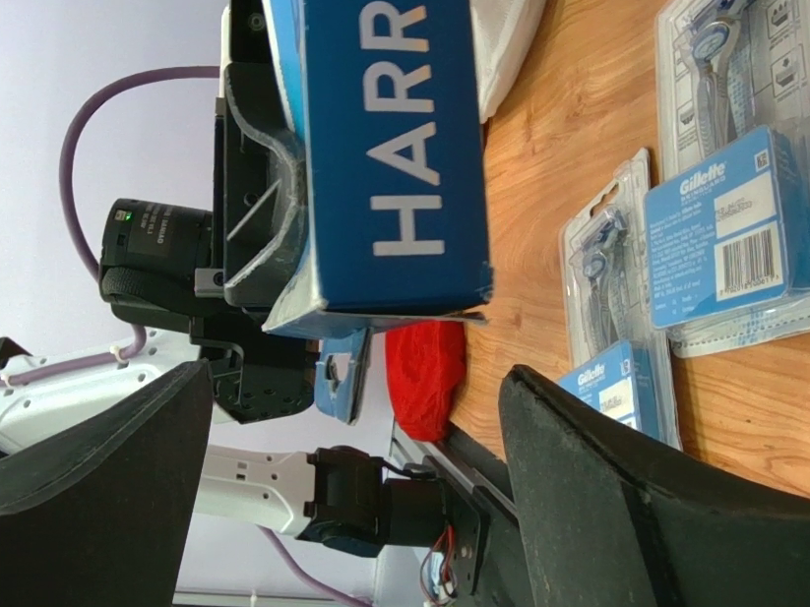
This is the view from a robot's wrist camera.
Q: Measure the width of the barcode seen at x=750, y=252 from the image.
A: roughly 2.6 centimeters
Q: What's the range from the camera to the barcode seen at x=750, y=252?
A: roughly 24.6 centimeters
Q: I need the actual distance from the dark-blue card razor pack seen at x=750, y=206 to the barcode seen at x=750, y=252, not the on-screen one.
A: roughly 1.9 centimeters
